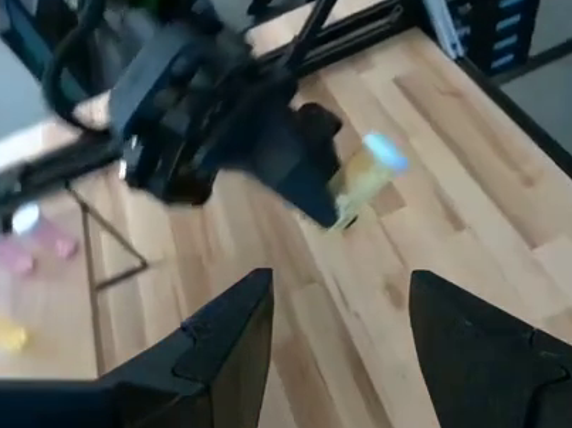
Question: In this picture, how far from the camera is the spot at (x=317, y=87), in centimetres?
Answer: roughly 72.4 cm

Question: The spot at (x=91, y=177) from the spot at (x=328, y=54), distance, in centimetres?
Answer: roughly 42.9 cm

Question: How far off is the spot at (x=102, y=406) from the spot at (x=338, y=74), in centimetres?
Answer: roughly 73.9 cm

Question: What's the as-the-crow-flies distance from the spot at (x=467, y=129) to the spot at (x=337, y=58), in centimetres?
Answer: roughly 25.4 cm

